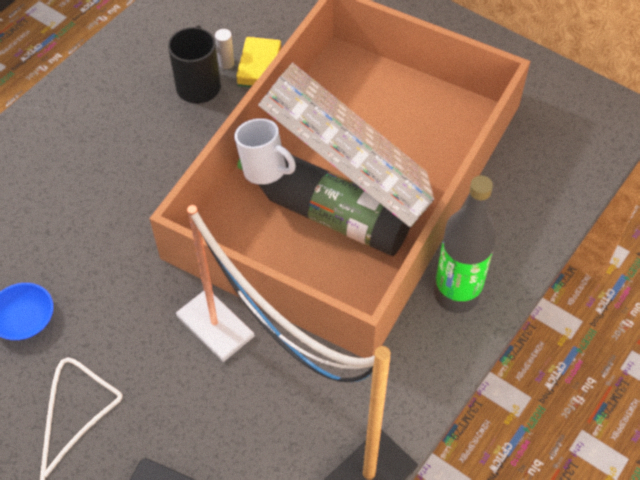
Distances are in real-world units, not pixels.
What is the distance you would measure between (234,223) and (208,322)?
201mm

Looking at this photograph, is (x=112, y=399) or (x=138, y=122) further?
(x=138, y=122)

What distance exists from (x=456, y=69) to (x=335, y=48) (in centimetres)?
24.6

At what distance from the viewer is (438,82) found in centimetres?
185.5

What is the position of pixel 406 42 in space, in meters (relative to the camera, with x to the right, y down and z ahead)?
(0.161, -0.368, 1.828)

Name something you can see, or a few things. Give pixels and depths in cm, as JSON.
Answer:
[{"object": "cylinder", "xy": [224, 49], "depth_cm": 183.3}, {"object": "bottle", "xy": [466, 251], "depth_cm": 143.3}]

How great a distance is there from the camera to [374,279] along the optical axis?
162.0 centimetres

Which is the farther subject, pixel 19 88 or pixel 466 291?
pixel 19 88

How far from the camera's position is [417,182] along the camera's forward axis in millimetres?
1508

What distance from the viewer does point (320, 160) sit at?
175.5cm

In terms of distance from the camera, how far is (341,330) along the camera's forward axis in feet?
4.948

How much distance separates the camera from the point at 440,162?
1.751m

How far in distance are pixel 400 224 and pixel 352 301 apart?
14.8 cm

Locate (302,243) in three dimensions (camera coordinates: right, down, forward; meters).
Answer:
(-0.030, 0.006, 1.659)

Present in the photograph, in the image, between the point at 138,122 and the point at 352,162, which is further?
the point at 138,122

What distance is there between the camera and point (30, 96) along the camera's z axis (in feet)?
6.048

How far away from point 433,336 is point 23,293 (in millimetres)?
669

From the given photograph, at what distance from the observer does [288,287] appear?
1486 mm
